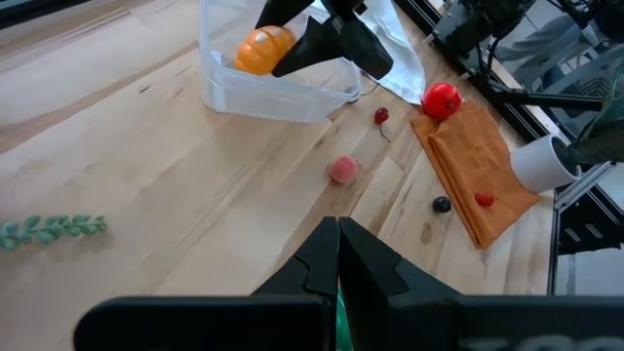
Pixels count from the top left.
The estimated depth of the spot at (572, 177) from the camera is 55 cm.
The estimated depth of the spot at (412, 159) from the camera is 48 cm.
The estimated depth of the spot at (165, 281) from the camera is 27 cm.
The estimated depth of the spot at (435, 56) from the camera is 64 cm.
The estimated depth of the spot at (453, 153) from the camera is 52 cm.
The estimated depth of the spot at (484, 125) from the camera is 61 cm.
